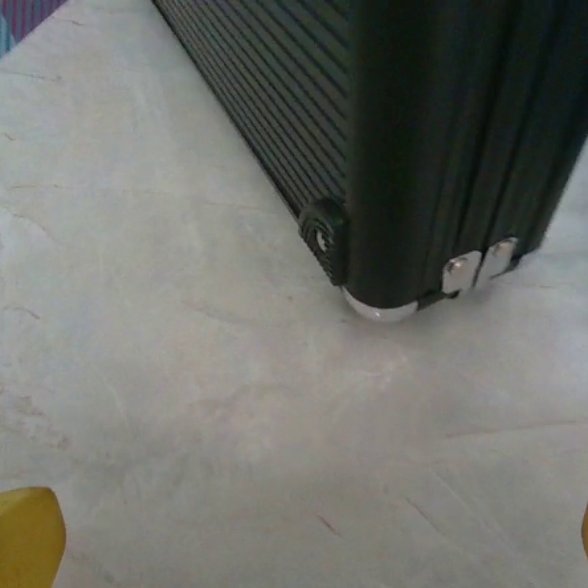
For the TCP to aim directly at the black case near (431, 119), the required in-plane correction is 2.1 centimeters to the right and 6.3 centimeters up.
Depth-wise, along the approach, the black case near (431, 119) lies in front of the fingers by 3.7 centimeters.
